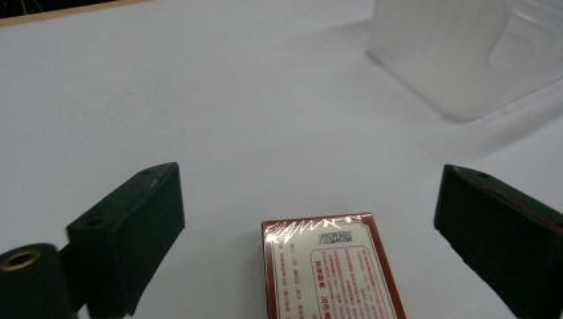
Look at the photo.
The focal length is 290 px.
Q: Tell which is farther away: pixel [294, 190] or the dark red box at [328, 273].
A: pixel [294, 190]
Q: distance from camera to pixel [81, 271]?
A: 6.1 cm
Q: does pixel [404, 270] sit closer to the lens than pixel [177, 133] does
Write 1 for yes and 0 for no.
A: 1
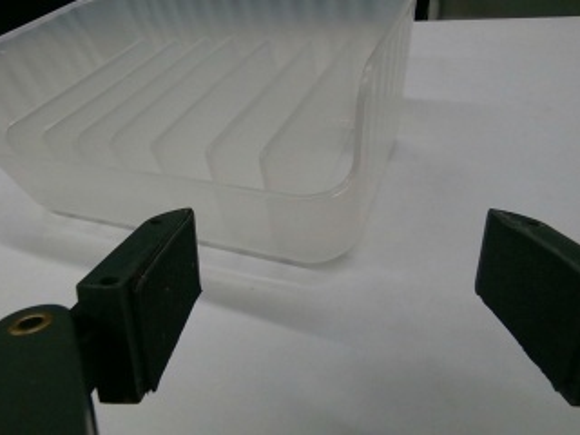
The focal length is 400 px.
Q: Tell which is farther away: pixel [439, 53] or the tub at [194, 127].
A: pixel [439, 53]
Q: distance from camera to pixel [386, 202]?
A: 21.7 cm
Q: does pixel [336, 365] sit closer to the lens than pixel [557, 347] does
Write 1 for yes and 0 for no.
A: 0
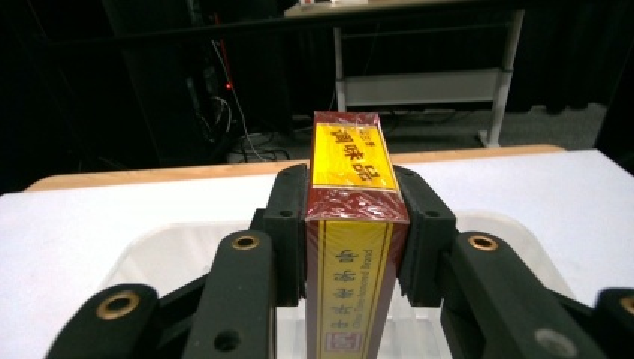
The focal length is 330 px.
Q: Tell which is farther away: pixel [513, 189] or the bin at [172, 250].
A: pixel [513, 189]
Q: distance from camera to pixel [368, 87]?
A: 163.5 cm
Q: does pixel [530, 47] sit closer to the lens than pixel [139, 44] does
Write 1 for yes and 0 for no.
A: 0
